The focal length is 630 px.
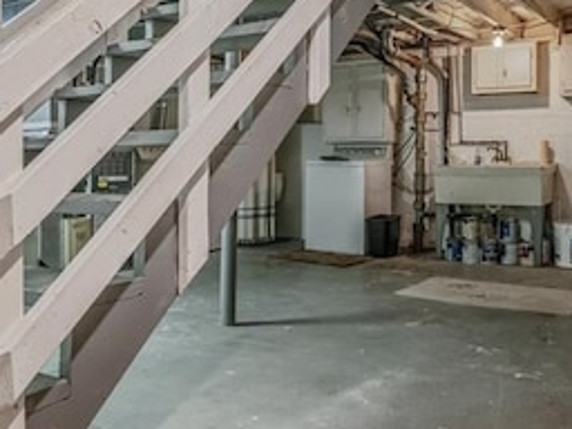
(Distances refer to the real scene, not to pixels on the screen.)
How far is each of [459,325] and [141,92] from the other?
9.95 feet

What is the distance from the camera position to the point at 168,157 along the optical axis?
1.69 metres

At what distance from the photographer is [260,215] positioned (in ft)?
27.4

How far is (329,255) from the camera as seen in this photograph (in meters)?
7.12

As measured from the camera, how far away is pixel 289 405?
106 inches

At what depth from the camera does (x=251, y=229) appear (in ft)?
27.1

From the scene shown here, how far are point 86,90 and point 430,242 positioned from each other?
5.96 metres

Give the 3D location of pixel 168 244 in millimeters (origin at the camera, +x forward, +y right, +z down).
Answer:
(1771, -320, 78)

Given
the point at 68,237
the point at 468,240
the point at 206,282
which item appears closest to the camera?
the point at 68,237

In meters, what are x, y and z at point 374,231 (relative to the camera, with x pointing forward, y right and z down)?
(7.07, 1.00, 0.17)

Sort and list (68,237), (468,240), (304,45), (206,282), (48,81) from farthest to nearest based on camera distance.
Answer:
1. (468,240)
2. (206,282)
3. (68,237)
4. (304,45)
5. (48,81)

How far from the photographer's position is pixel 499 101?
23.8 ft

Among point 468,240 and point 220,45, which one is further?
point 468,240

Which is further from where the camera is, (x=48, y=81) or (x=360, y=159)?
(x=360, y=159)

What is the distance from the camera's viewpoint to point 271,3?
2617mm

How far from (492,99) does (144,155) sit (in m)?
5.88

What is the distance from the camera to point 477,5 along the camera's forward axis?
624 cm

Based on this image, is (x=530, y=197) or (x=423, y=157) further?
(x=423, y=157)

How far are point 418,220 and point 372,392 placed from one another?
16.5 ft

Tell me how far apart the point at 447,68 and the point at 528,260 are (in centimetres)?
256

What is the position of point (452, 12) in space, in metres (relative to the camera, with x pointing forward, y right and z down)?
(6.52, 1.78, -2.16)

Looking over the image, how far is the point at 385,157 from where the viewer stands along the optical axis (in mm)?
7595

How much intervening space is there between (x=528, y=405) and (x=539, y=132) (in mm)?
5065
